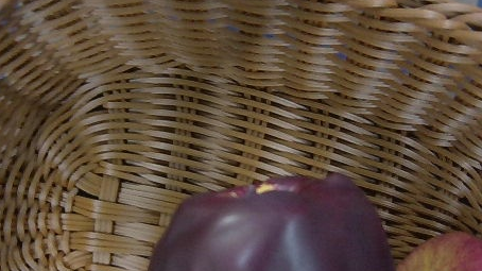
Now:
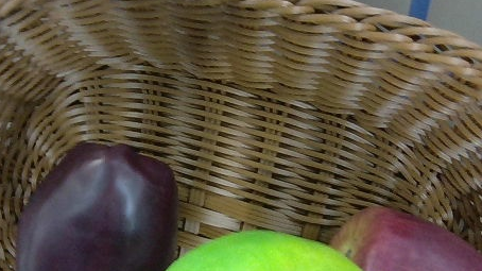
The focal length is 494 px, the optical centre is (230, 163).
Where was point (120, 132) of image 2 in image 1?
[147, 143]
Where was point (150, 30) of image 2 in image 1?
[195, 25]
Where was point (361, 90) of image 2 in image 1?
[431, 102]
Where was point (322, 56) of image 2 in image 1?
[394, 60]
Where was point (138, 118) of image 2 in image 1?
[170, 127]
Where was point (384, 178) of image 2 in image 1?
[448, 202]
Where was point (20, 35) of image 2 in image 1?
[45, 24]
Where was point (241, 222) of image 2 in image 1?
hidden
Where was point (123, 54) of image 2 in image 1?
[158, 54]
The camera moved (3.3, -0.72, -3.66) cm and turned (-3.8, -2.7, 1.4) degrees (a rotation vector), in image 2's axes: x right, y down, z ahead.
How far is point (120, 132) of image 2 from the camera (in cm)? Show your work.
In image 1: (147, 143)
Lens distortion: small
With the camera's turn undone = (147, 143) rotated by (3.8, 2.7, -1.4) degrees = (170, 112)
Shift in x = 170 - 120 = 50 px
Pixels from centre = 170 - 230 = -60 px
Depth = (focal length * move right - pixels from centre * move ahead) / shift = (494 * 3.3 - (-60) * (-3.66)) / 50 = (1630.2 - 219.6) / 50 = 1410.6 / 50 = 28.2 cm
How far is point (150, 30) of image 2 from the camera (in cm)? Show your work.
In image 1: (195, 25)
Lens distortion: small
With the camera's turn undone = (195, 25) rotated by (3.8, 2.7, -1.4) degrees = (214, -10)
Shift in x = 214 - 150 = 64 px
Pixels from centre = 214 - 230 = -16 px
Depth = (focal length * move right - pixels from centre * move ahead) / shift = (494 * 3.3 - (-16) * (-3.66)) / 64 = (1630.2 - 58.56) / 64 = 1571.64 / 64 = 24.6 cm
